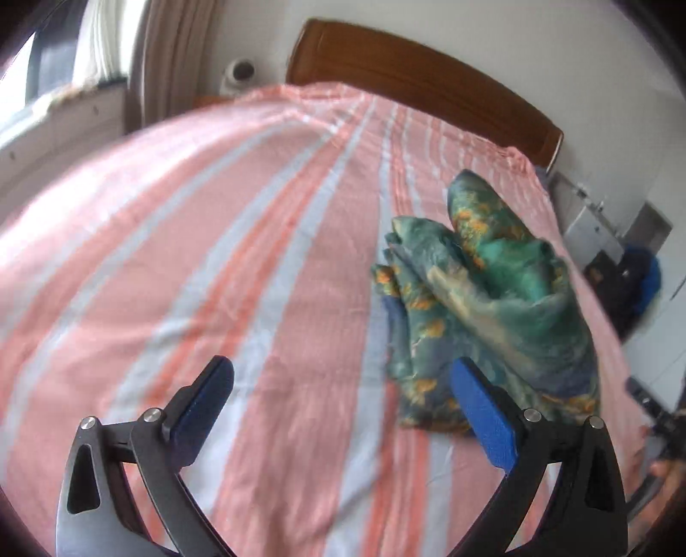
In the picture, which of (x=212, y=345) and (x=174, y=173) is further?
(x=174, y=173)

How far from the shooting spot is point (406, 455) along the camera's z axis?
192 mm

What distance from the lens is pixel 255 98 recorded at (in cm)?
114.5

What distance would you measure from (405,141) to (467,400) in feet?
3.893

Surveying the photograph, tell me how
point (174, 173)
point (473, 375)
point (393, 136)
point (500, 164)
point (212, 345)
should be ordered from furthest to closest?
point (500, 164) → point (393, 136) → point (174, 173) → point (212, 345) → point (473, 375)

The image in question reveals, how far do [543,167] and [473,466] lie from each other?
6.530 feet

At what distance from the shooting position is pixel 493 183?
1.110m

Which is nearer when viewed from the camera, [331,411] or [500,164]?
[331,411]

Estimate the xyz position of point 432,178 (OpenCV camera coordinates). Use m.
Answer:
(0.313, -0.364, 0.822)

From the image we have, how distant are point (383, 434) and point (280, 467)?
3.59 inches

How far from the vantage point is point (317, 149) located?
666mm

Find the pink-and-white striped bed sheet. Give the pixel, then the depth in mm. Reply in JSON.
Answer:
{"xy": [214, 239], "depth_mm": 318}

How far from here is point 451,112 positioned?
1.282 m

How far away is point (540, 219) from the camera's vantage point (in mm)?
1079

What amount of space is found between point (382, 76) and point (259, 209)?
1470 millimetres

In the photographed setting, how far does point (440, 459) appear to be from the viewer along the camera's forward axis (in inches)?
7.60

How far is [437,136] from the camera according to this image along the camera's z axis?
1.159 meters

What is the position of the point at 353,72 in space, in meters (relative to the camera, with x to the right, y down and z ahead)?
(0.076, -1.303, 1.245)
